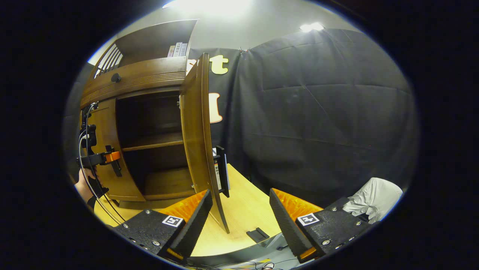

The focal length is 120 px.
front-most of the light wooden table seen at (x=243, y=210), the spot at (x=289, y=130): the light wooden table seen at (x=243, y=210)
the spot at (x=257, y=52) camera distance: 0.770 m
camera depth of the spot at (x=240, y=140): 1.105 m
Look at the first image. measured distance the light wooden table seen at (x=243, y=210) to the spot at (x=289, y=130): 0.552 m
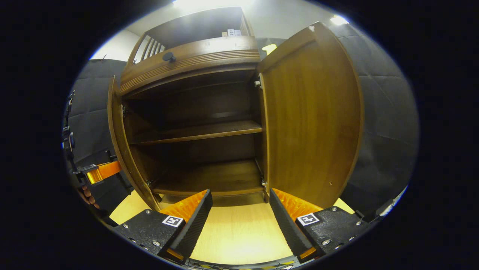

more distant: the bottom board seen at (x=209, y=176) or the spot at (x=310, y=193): the bottom board seen at (x=209, y=176)
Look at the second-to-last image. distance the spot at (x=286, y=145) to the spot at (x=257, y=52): 0.887 m
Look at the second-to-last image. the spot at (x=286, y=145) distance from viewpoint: 0.695 m
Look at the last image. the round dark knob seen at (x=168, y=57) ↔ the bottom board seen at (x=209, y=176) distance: 0.593 m
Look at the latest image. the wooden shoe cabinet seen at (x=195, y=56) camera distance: 0.270 m
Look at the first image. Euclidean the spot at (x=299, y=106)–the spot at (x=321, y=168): 0.407 m
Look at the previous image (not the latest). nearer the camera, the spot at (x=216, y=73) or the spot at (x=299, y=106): the spot at (x=299, y=106)
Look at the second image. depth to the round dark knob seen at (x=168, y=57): 0.236 m
